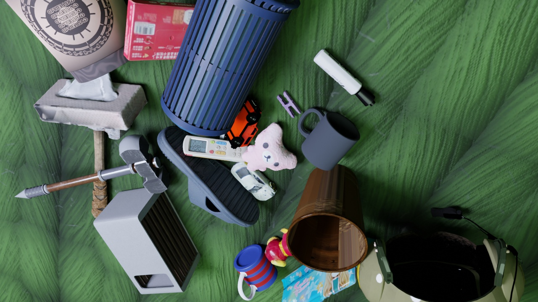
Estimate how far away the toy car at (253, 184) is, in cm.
78.5
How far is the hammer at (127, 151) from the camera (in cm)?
80.0
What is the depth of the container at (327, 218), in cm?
69.7
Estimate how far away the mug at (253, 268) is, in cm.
87.6
